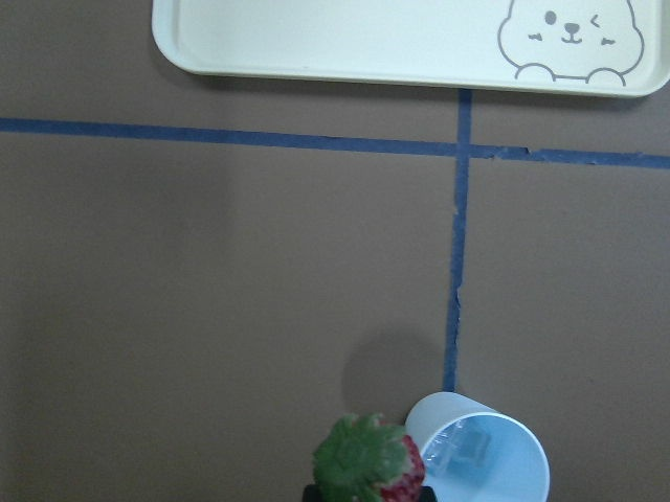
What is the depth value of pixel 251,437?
Depth: 34.6 cm.
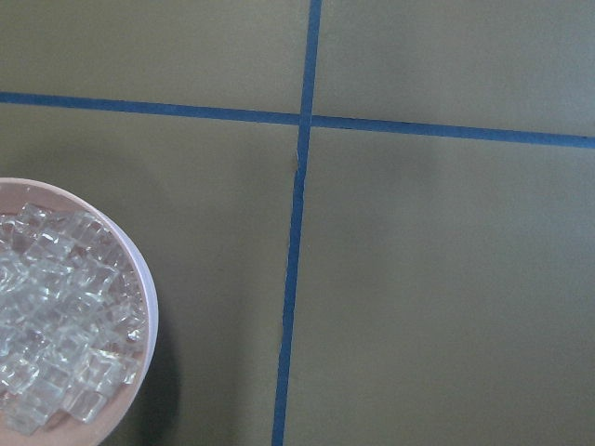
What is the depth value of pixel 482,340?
Depth: 37.6 cm.
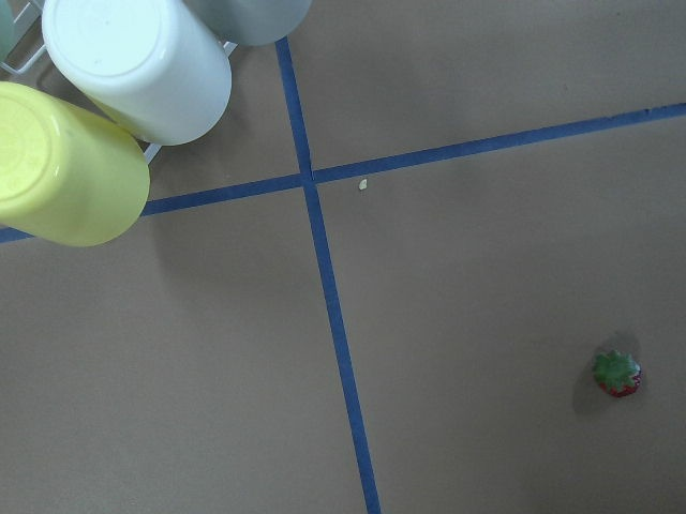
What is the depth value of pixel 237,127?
Depth: 36.3 cm.
